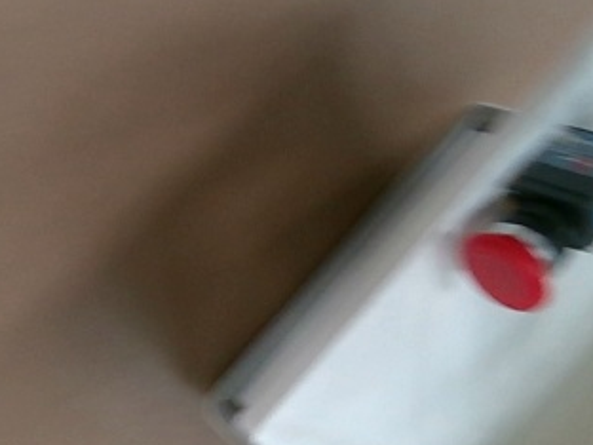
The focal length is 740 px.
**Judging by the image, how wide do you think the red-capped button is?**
1.5 inches.

